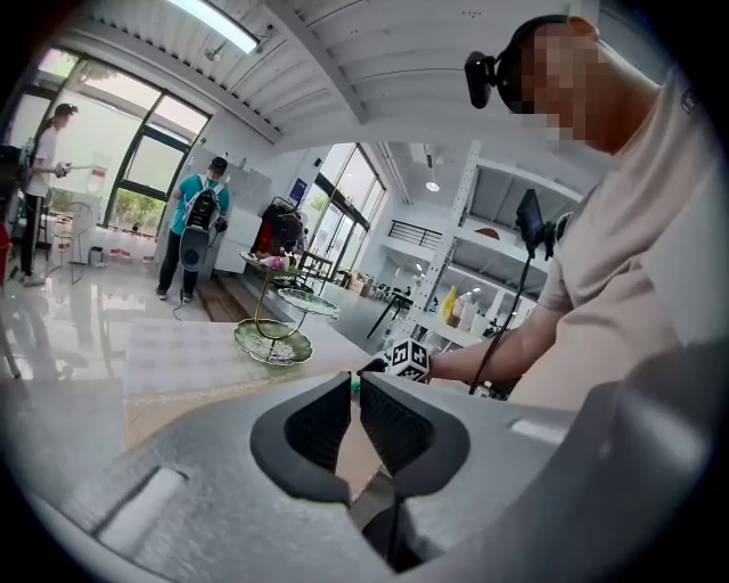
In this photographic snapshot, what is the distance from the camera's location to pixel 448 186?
16.825 ft

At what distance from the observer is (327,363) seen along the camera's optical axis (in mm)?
566

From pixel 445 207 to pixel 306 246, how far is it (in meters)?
5.443

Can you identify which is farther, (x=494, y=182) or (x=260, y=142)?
(x=260, y=142)

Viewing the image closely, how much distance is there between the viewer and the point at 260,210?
9.081 ft

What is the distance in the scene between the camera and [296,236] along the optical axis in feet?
10.028

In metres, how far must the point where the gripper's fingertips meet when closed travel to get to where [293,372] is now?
0.430

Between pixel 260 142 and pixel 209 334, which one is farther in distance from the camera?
pixel 260 142

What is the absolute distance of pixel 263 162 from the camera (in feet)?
7.968

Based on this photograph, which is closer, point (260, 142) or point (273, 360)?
point (273, 360)

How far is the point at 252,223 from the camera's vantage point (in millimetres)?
2438

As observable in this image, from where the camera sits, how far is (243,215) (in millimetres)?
2280

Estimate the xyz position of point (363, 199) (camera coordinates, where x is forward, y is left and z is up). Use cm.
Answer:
(560.8, -11.2, 310.8)

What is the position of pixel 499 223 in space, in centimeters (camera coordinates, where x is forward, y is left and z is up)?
(105.8, -105.2, 49.7)

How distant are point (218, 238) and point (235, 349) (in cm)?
265.3

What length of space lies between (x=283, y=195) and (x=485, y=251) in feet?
11.783

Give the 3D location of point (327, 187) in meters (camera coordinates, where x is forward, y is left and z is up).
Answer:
(4.167, 0.882, 2.713)

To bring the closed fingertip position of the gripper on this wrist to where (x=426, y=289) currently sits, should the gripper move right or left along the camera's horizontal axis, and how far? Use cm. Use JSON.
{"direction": "right", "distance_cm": 28.0}

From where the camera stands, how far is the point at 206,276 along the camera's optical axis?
7.091ft

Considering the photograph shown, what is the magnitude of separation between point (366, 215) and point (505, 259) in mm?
6057

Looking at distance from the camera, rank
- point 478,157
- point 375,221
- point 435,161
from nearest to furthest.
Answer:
point 478,157 → point 435,161 → point 375,221

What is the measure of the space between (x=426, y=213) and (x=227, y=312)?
23.157 ft

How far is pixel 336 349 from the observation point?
0.698 metres

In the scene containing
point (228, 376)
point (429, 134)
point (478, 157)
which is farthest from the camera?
point (429, 134)

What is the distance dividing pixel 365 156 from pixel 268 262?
5.990 meters

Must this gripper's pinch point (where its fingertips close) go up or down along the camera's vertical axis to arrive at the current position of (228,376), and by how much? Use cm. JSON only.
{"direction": "down", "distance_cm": 14.9}

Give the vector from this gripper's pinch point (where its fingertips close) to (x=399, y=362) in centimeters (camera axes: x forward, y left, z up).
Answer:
(25.3, -7.8, -11.1)
